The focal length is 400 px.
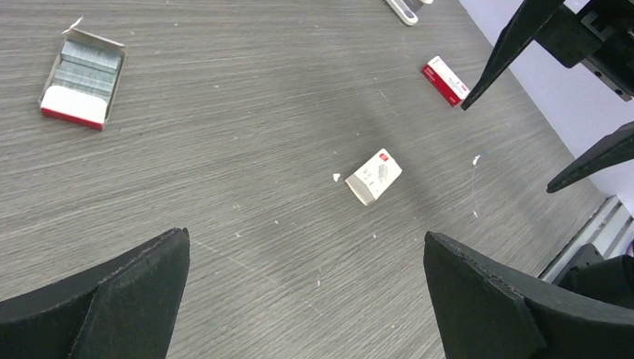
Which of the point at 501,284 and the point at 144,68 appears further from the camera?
the point at 144,68

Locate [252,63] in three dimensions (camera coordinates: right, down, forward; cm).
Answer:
(-6.0, -10.8, 37.4)

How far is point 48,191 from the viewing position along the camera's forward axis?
0.23 m

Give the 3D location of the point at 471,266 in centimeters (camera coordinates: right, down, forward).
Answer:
(4.1, 2.3, 10.6)

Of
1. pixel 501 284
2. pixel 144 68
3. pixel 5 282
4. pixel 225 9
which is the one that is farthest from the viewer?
pixel 225 9

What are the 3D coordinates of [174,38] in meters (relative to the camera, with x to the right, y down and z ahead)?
(-0.122, -0.120, 0.341)

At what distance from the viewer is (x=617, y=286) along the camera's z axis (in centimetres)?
40.8

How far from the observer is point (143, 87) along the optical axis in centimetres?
30.1

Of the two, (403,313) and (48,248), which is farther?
(403,313)

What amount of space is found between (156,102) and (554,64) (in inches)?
26.13

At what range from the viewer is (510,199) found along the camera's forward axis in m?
0.49

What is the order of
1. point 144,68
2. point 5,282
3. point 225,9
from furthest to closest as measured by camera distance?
point 225,9 > point 144,68 > point 5,282

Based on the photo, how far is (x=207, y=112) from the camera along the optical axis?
320 mm

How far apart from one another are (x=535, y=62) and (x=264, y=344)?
2.248ft

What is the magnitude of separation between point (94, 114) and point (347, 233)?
20.6 centimetres

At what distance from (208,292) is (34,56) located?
20.0 centimetres

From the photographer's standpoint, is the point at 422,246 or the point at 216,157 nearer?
the point at 216,157

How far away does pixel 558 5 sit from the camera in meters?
0.25

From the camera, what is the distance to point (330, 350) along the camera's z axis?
274 mm

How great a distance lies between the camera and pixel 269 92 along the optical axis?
0.36 meters

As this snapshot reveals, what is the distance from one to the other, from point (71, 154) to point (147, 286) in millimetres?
185

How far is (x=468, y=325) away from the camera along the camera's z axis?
10.6cm

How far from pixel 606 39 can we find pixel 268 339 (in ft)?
0.99
